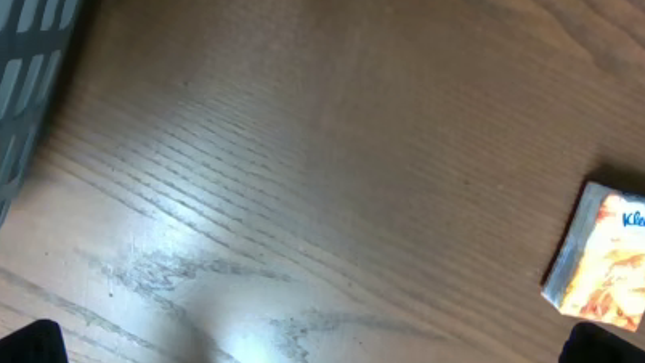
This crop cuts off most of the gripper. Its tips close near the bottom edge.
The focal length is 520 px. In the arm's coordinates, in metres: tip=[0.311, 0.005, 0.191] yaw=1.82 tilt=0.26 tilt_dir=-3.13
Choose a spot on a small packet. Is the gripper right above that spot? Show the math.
Small packet: at (624, 230)
Where the gripper would land: (286, 154)
Error right in the picture ~ 0.184 m
Error up in the picture ~ -0.036 m
Picture right, in the arm's axes = (cos(yaw), sin(yaw)) = (cos(1.82), sin(1.82)) = (-0.247, 0.969)
Picture up, in the arm's axes = (-sin(yaw), cos(yaw)) = (-0.969, -0.247)
Move = error right * picture right + error up * picture up = 0.184 * (-0.247, 0.969) + (-0.036) * (-0.969, -0.247) = (-0.011, 0.187) m
Goal = tip + move = (0.311, 0.005) + (-0.011, 0.187) = (0.300, 0.192) m
Length of the move = sqrt((-0.011)**2 + 0.187**2) = 0.187 m
Lined up (within 0.02 m)? 0.187 >= 0.02, so no
